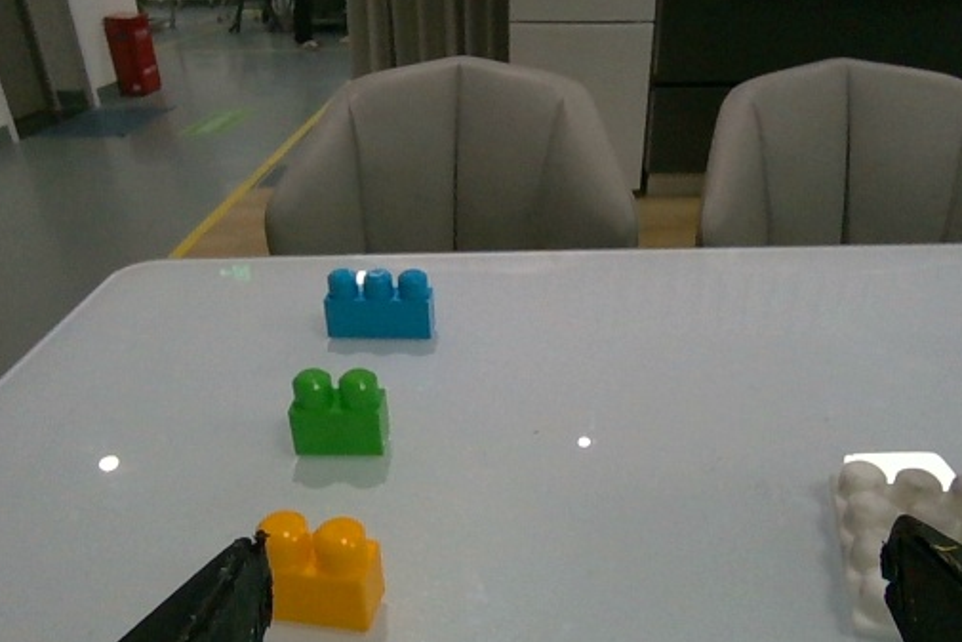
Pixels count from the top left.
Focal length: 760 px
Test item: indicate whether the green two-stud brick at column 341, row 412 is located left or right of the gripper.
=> left
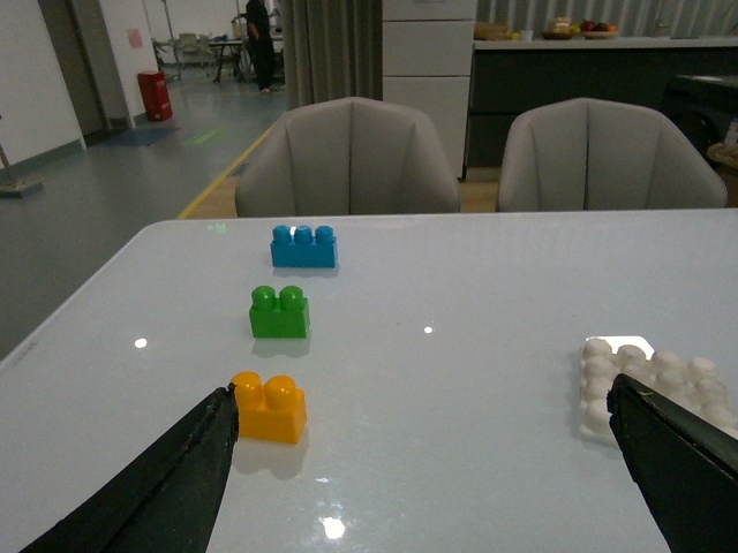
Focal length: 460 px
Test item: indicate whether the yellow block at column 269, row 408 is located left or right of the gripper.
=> left
